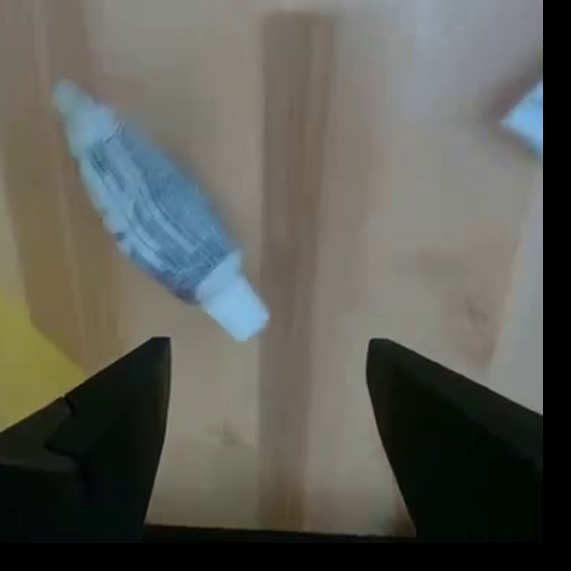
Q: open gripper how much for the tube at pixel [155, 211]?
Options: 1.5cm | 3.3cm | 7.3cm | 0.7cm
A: 3.3cm
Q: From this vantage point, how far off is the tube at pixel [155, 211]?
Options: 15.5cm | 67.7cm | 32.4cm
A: 15.5cm
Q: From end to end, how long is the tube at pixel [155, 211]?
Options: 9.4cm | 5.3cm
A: 9.4cm
